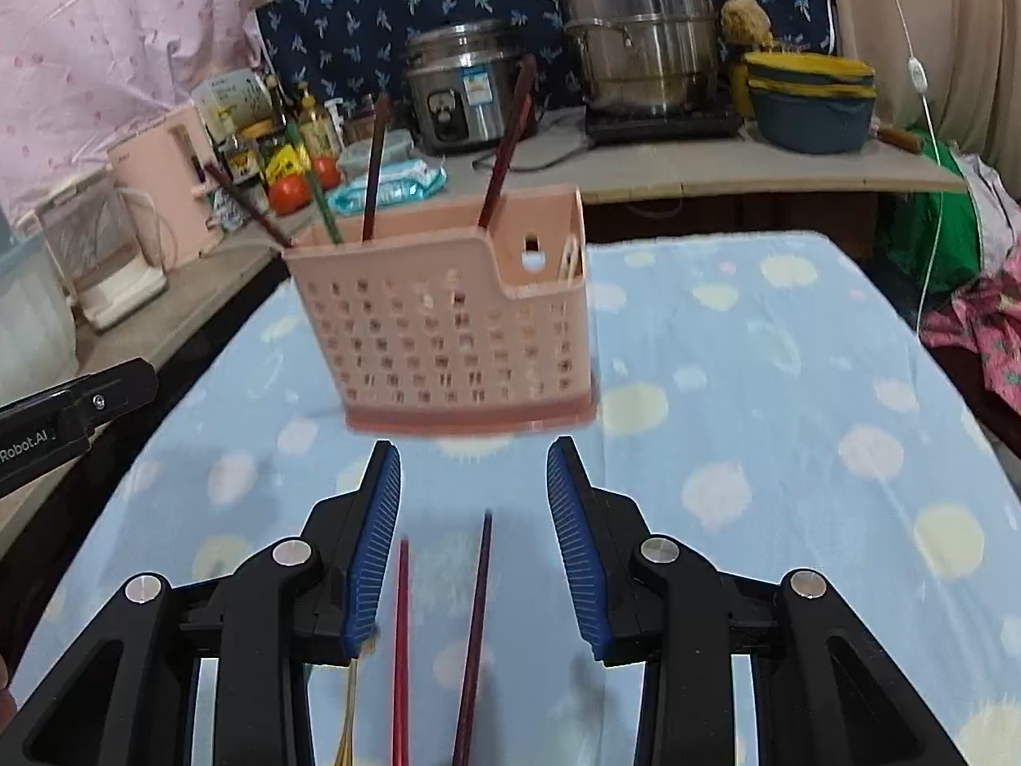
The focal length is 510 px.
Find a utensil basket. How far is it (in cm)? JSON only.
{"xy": [449, 324], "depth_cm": 30.5}
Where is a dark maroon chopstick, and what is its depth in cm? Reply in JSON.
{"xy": [471, 668], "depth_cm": 20.6}
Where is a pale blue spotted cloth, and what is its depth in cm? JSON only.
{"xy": [776, 424], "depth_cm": 28.4}
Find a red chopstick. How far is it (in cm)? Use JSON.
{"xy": [403, 561], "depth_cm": 26.8}
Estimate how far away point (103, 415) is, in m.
0.149
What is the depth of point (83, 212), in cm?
67.4
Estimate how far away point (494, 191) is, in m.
0.305
